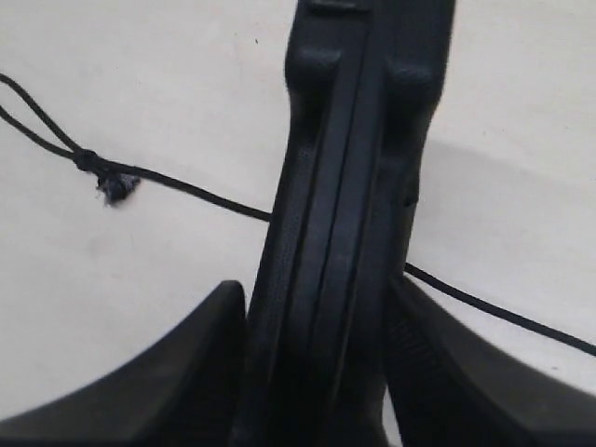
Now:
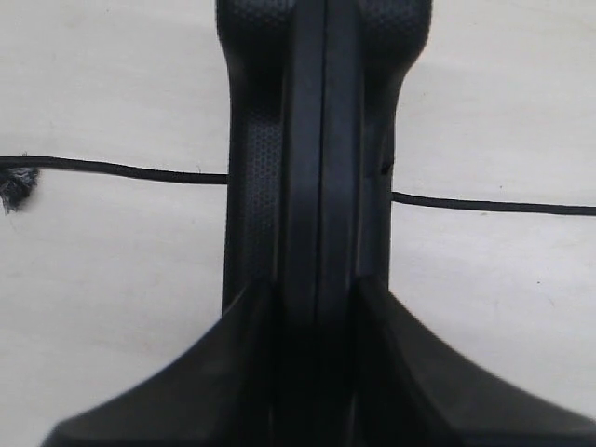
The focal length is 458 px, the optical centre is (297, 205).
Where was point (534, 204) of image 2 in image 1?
out of view
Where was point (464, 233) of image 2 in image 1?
hidden
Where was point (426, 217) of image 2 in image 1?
hidden
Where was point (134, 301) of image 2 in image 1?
hidden
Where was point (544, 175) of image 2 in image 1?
out of view
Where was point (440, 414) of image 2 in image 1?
on the gripper
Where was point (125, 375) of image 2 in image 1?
hidden
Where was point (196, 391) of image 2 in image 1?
on the gripper
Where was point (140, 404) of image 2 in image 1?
on the gripper
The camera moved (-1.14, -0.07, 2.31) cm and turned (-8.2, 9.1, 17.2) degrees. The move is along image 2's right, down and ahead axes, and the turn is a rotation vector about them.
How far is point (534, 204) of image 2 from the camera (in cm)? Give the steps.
Match in image 1: out of view, so can't triangulate
Depth ≈ 33.1 cm
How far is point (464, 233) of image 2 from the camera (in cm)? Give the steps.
Match in image 1: hidden, so can't triangulate
Depth ≈ 33.2 cm
